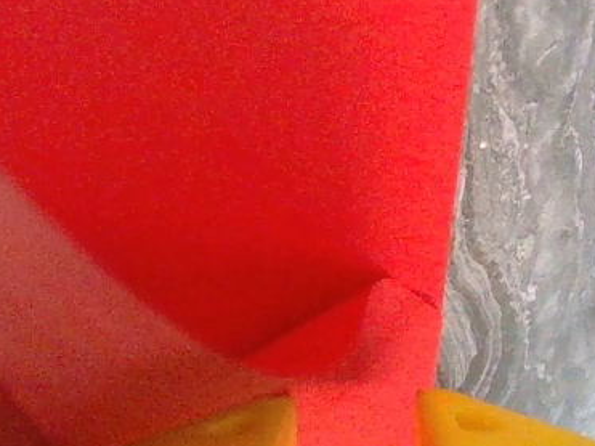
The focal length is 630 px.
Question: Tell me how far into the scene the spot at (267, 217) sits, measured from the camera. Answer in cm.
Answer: 7.3 centimeters.

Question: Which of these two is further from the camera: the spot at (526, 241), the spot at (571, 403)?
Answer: The spot at (571, 403).

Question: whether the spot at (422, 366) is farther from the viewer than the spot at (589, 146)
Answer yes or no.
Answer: No.

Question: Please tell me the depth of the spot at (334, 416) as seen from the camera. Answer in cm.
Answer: 9.7 centimeters.

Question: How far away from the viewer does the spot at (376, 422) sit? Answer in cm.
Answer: 10.4 centimeters.

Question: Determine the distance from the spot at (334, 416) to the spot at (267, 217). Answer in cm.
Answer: 3.9 centimeters.

